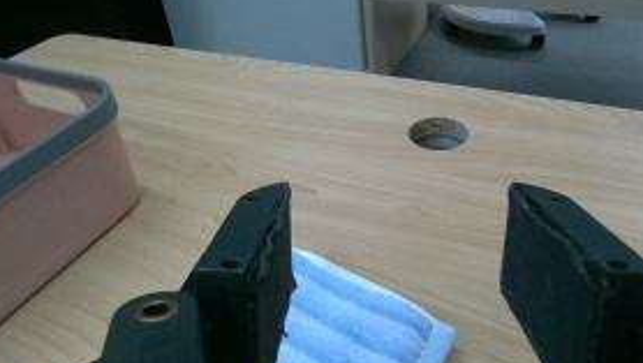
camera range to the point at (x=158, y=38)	157.5 centimeters
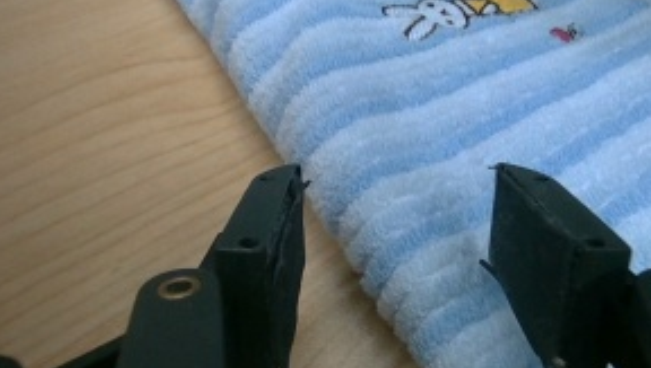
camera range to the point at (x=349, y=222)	11.9 centimeters
